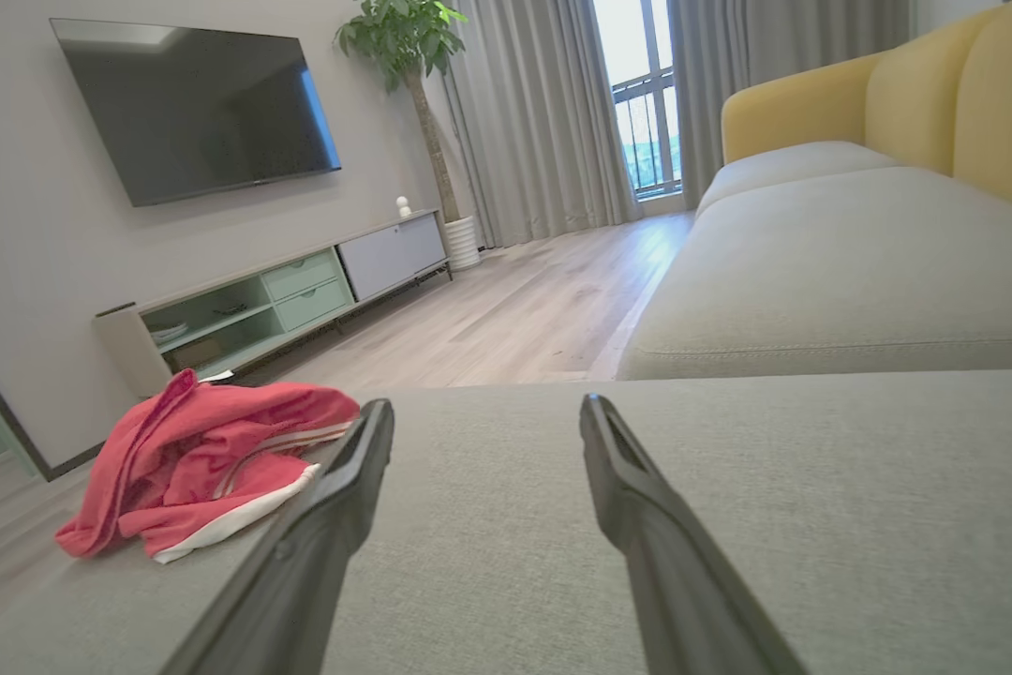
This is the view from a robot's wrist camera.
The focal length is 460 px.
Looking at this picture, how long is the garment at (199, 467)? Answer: ~0.25 metres
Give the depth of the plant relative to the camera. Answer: ~2.85 metres
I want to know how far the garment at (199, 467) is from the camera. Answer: ~0.40 metres
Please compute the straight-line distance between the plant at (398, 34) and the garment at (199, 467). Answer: ~3.31 metres
